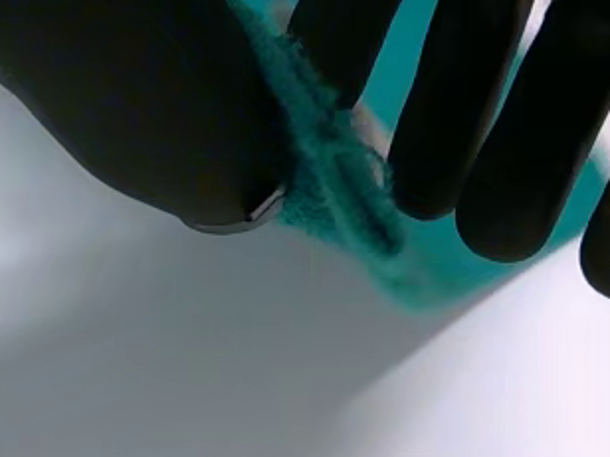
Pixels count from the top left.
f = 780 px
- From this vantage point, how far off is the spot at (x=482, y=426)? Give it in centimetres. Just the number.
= 27.1
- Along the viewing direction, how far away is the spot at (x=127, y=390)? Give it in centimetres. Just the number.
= 20.0
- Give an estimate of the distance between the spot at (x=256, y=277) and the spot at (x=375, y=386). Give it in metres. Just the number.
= 0.052
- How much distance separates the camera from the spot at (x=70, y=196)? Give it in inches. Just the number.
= 8.7
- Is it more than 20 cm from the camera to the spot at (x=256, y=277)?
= yes
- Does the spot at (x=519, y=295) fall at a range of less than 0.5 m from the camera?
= yes
